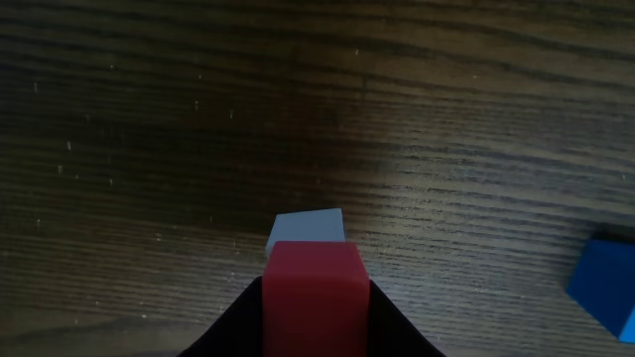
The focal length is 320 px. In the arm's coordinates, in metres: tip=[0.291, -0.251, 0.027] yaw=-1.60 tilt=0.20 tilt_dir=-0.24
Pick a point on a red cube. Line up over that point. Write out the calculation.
Red cube: pixel (317, 292)
Spot straight below the gripper: (311, 298)
Offset right in the image ≈ 0.002 m
Offset up in the image ≈ 0.012 m
Image right, in the arm's axes = (cos(yaw), sin(yaw)) = (cos(-1.60), sin(-1.60)) = (-0.029, -1.000)
Image up, in the arm's axes = (-sin(yaw), cos(yaw)) = (1.000, -0.029)
Move = offset right * image right + offset up * image up = 0.002 * (-0.029, -1.000) + 0.012 * (1.000, -0.029) = (0.012, -0.002) m
Target = tip + move = (0.291, -0.251) + (0.012, -0.002) = (0.303, -0.253) m
Length of the move = sqrt(0.012^2 + (-0.002)^2) = 0.012 m
Lined up already (within 0.02 m)? 0.012 < 0.02, so yes
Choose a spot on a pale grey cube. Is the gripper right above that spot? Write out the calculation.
Pale grey cube: pixel (309, 227)
Spot straight below the gripper: (311, 298)
Offset right in the image ≈ -0.001 m
Offset up in the image ≈ 0.011 m
Image right, in the arm's axes = (cos(yaw), sin(yaw)) = (cos(-1.60), sin(-1.60)) = (-0.029, -1.000)
Image up, in the arm's axes = (-sin(yaw), cos(yaw)) = (1.000, -0.029)
Move = offset right * image right + offset up * image up = -0.001 * (-0.029, -1.000) + 0.011 * (1.000, -0.029) = (0.011, 0.001) m
Target = tip + move = (0.291, -0.251) + (0.011, 0.001) = (0.302, -0.250) m
Length of the move = sqrt(0.011^2 + 0.001^2) = 0.011 m
Lined up (within 0.02 m)? 0.011 < 0.02, so yes
